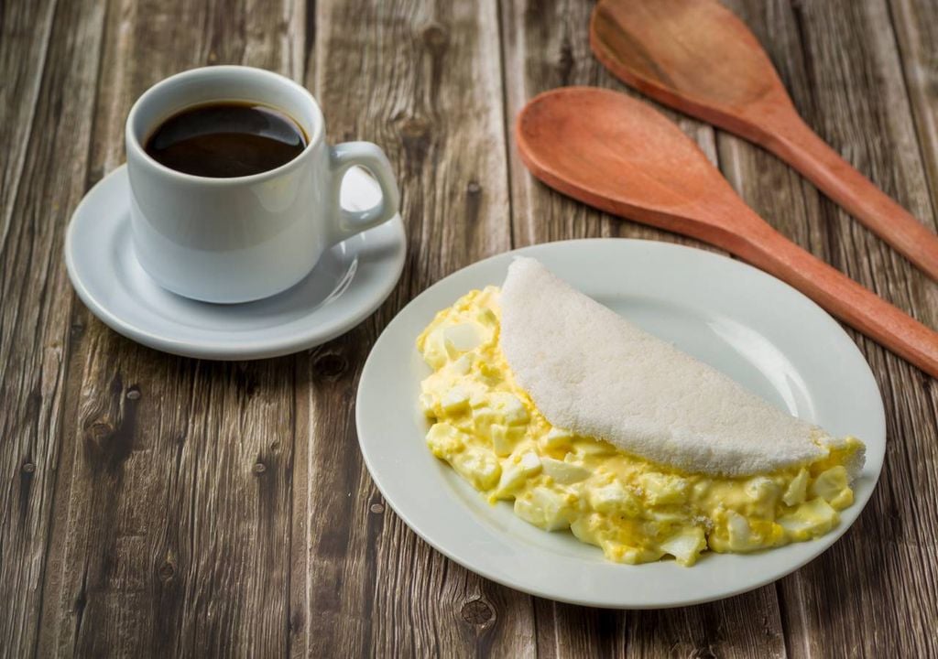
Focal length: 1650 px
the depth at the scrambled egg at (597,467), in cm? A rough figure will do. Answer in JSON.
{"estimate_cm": 59}
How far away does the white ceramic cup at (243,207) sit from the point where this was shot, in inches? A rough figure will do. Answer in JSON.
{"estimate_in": 25}
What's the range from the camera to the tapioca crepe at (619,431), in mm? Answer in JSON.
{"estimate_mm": 585}
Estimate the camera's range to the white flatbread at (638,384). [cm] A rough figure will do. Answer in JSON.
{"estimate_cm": 60}
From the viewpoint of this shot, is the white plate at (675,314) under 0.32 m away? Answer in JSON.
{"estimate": false}
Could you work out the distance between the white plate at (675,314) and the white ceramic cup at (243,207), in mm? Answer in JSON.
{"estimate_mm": 180}
